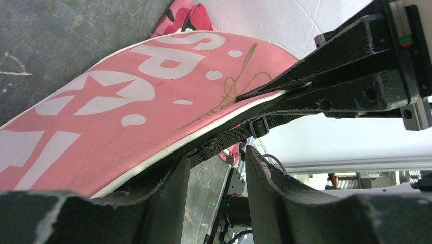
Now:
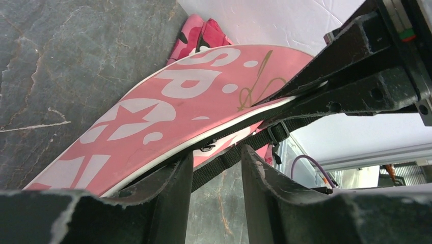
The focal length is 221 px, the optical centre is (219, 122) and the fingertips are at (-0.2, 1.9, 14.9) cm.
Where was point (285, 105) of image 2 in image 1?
[276, 99]
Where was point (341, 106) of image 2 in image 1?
[331, 104]
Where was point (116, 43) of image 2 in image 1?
[97, 1]
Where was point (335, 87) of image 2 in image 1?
[328, 85]
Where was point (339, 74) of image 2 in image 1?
[332, 73]
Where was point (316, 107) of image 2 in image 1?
[306, 103]
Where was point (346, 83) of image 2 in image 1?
[340, 82]
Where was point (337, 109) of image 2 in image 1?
[327, 107]
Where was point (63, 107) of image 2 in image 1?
[25, 55]
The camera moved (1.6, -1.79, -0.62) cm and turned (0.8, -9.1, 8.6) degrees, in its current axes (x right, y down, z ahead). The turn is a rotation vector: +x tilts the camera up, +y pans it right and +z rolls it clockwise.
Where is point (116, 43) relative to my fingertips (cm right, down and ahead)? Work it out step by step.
Match in image 1: (97, 1)
Lens distortion: small
With the camera's turn undone = (97, 1) rotated by (-0.8, 9.1, -8.6) degrees = (125, 29)
Disparity in y = 29 − 43 = -14 px
Pixels from centre = 29 − 122 = -93 px
Depth = (focal length × move down − pixels from centre × move ahead) ÷ disparity = (221 × (-1.79) − (-93) × (-0.62)) ÷ (-14) = (-395.59 − 57.66) ÷ (-14) = -453.25 ÷ (-14) = 32.4 cm
Right of the camera ≈ -15.3 cm
Down from the camera ≈ -11.8 cm
From the fingertips = (right, down, depth) − fingertips = (-15.3, -11.8, 32.4) − (-0.2, 1.9, 14.9) = (-15.1, -13.7, 17.5) cm
Between the fingers? no
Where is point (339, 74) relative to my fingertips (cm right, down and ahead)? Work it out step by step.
Match in image 1: (332, 73)
Lens distortion: small
With the camera's turn undone = (332, 73) rotated by (-0.8, 9.1, -8.6) degrees = (370, 51)
Disparity in x = 370 − 339 = 31 px
Pixels from centre = 370 − 219 = 151 px
Depth = (focal length × move right − pixels from centre × move ahead) ÷ disparity = (221 × 1.6 − 151 × (-0.62)) ÷ 31 = (353.6 − (-93.62)) ÷ 31 = 447.22 ÷ 31 = 14.4 cm
Right of the camera = (x − centre x) × depth ÷ focal length = (339 − 219) × 14.4 ÷ 221 = 7.8 cm
Down from the camera = (y − centre y) × depth ÷ focal length = (74 − 122) × 14.4 ÷ 221 = -3.1 cm
From the fingertips = (right, down, depth) − fingertips = (7.8, -3.1, 14.4) − (-0.2, 1.9, 14.9) = (8.0, -5.0, -0.5) cm
Between the fingers? no
